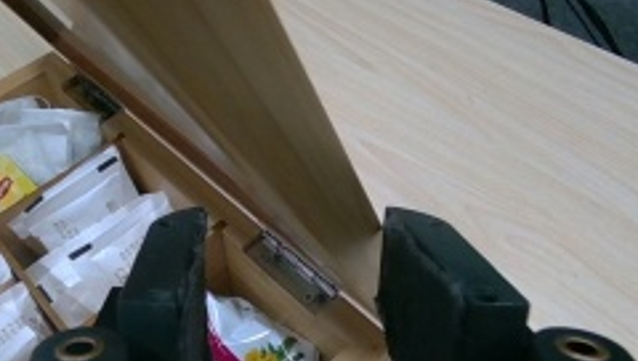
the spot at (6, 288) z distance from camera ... 21.9 cm.
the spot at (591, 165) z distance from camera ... 34.8 cm.
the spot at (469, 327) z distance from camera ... 7.3 cm.
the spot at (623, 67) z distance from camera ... 40.3 cm.
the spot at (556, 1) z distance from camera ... 151.5 cm.
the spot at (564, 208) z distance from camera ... 32.8 cm.
